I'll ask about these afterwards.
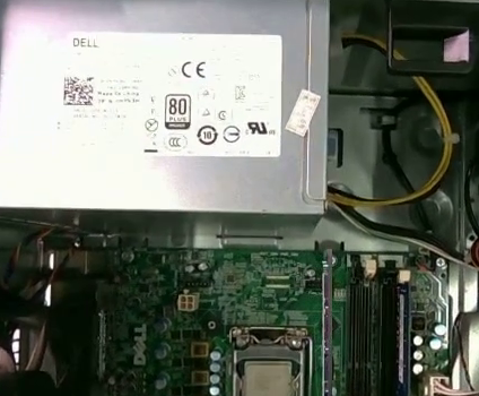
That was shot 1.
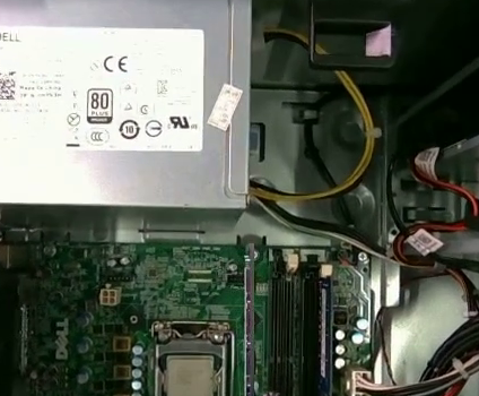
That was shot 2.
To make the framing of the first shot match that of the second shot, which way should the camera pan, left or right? right
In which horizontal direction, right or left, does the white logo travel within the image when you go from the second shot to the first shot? right
